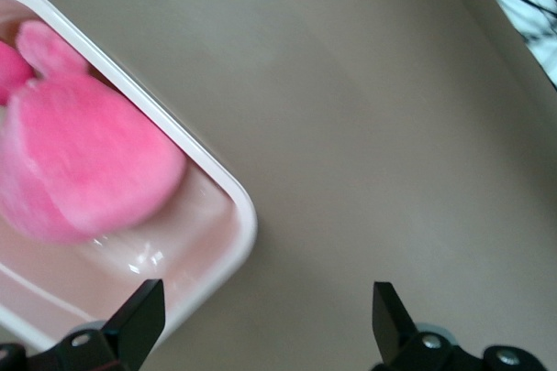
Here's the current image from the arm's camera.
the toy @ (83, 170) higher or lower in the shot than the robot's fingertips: higher
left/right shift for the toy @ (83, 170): left 18.3 cm
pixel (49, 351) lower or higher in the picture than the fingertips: lower
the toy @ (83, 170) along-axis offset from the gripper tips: 16.6 cm
